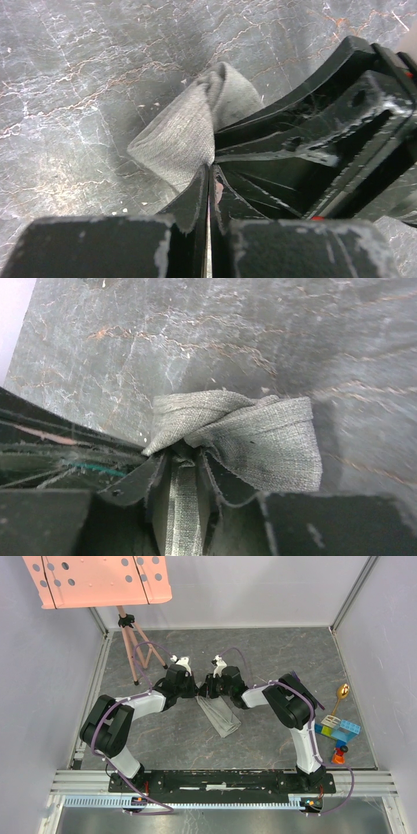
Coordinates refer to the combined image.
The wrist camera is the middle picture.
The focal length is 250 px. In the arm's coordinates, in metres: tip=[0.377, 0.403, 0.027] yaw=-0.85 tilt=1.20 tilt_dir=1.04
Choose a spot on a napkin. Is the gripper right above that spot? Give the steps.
Napkin: pixel (254, 434)
Spot straight below the gripper: (199, 447)
Gap right in the picture ≈ 0.044 m
Gap up in the picture ≈ 0.004 m
Picture right, in the arm's axes = (cos(yaw), sin(yaw)) = (cos(-0.85), sin(-0.85)) = (0.660, -0.751)
Picture up, in the arm's axes = (-sin(yaw), cos(yaw)) = (0.751, 0.660)
Move = gap right * picture right + gap up * picture up = 0.044 * (0.660, -0.751) + 0.004 * (0.751, 0.660) = (0.032, -0.030) m
Goal = tip + move = (0.377, 0.403) + (0.032, -0.030) = (0.409, 0.373) m
Distance to move = sqrt(0.032^2 + (-0.030)^2) = 0.044 m
Lined up (within 0.02 m)? 0.044 >= 0.02, so no
